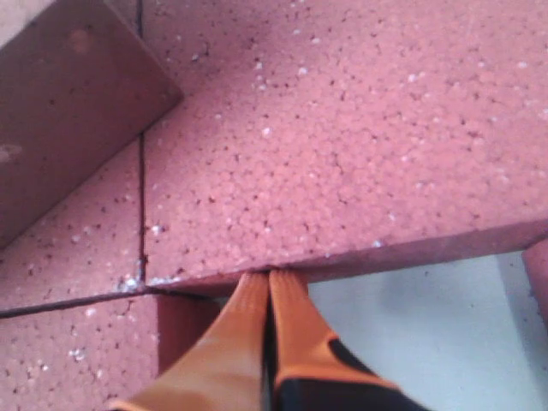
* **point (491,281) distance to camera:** 13.9 centimeters
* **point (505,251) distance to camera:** 13.5 centimeters
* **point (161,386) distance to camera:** 6.4 centimeters
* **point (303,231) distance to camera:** 10.8 centimeters
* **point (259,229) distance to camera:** 11.1 centimeters
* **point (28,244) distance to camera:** 12.8 centimeters
